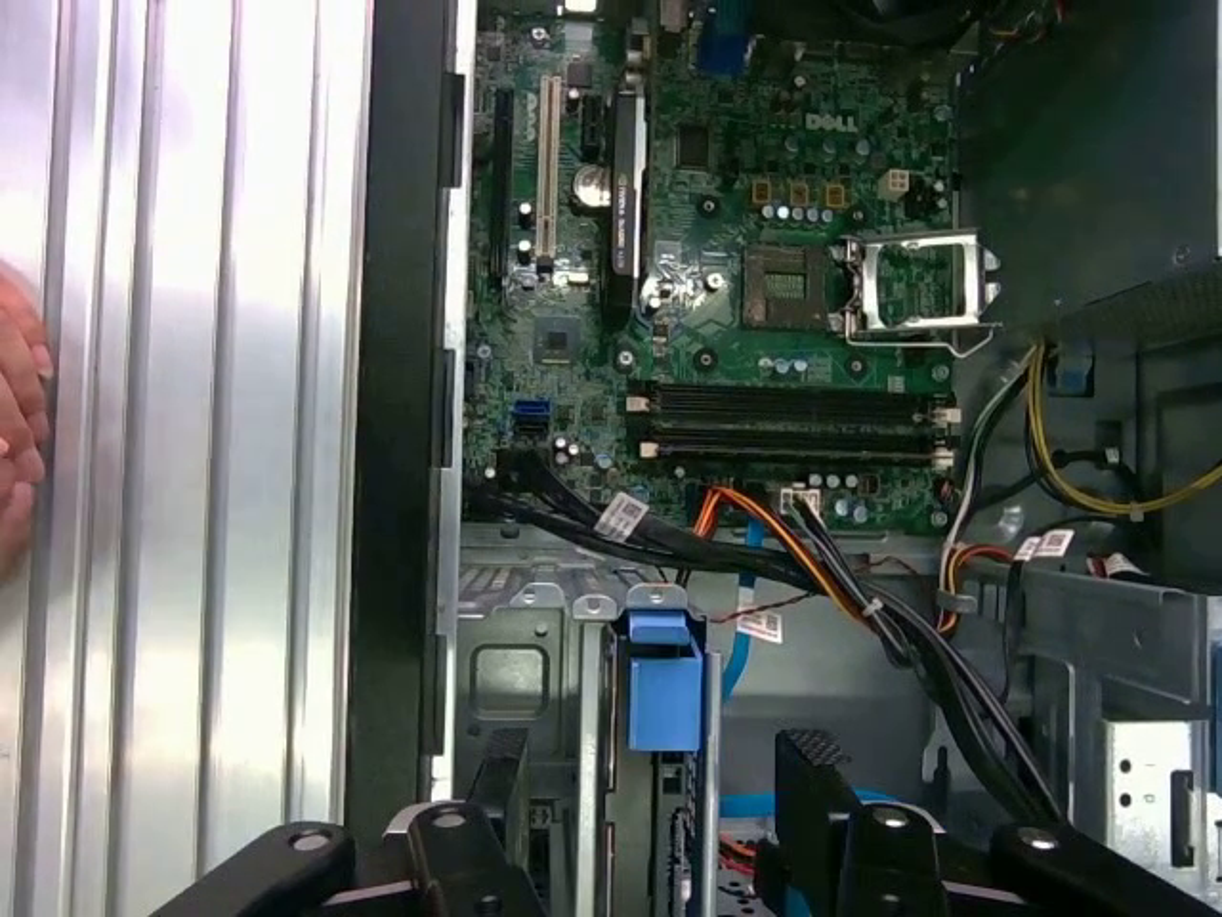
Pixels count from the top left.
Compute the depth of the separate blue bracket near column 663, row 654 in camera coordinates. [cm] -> 22.0
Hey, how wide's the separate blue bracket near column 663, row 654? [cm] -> 2.1
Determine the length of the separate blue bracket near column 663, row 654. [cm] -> 4.0
